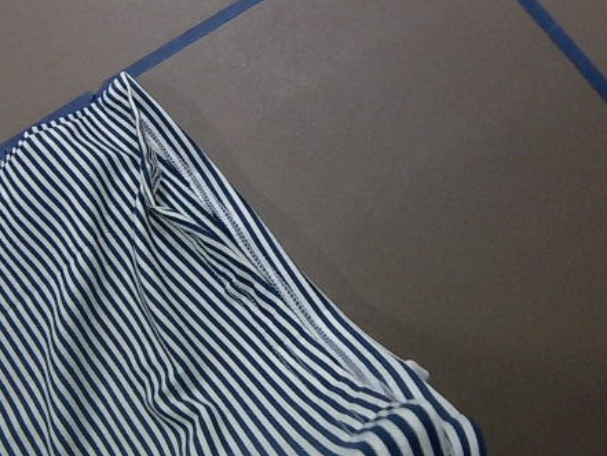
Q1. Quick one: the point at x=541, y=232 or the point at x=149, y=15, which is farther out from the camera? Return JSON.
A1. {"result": "point at x=149, y=15"}

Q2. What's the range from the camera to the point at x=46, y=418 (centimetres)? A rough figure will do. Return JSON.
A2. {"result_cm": 34}

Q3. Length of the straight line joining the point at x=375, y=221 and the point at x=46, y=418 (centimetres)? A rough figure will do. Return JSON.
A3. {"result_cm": 22}

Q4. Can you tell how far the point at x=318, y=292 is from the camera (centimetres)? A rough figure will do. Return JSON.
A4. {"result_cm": 36}

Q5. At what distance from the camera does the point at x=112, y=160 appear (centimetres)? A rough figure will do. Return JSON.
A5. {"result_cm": 39}

